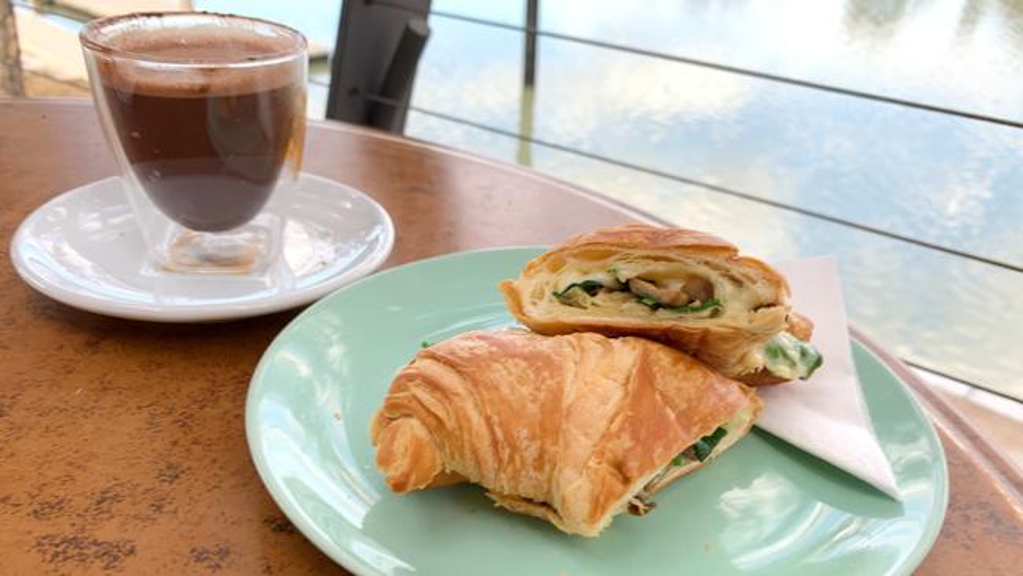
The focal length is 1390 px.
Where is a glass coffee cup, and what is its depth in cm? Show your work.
Pixel: (200, 132)
Edge pixels: (172, 13), (235, 271)
Size in pixels = √((235 − 172)² + (271 − 13)²) = 266 px
Real size ≈ 9.9 cm
Depth = focal length × real size ÷ size in pixels = 1390 × 9.9 ÷ 266 = 51.7 cm
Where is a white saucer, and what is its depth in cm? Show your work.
Pixel: (121, 284)
Edge pixels: (14, 262), (392, 246)
Size in pixels = √((392 − 14)² + (262 − 246)²) = 378 px
Real size ≈ 14.2 cm
Depth = focal length × real size ÷ size in pixels = 1390 × 14.2 ÷ 378 = 52.2 cm
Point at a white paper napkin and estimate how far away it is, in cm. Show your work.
Pixel: (830, 387)
Edge pixels: (801, 262), (842, 469)
Size in pixels = √((842 − 801)² + (469 − 262)²) = 211 px
Real size ≈ 6.8 cm
Depth = focal length × real size ÷ size in pixels = 1390 × 6.8 ÷ 211 = 44.8 cm
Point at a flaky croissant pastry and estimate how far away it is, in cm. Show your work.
Pixel: (556, 422)
Edge pixels: (373, 422), (757, 413)
Size in pixels = √((757 − 373)² + (422 − 413)²) = 384 px
Real size ≈ 11.2 cm
Depth = focal length × real size ÷ size in pixels = 1390 × 11.2 ÷ 384 = 40.5 cm
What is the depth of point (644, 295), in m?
0.459
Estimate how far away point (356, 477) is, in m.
0.405
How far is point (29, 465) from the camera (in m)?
0.413
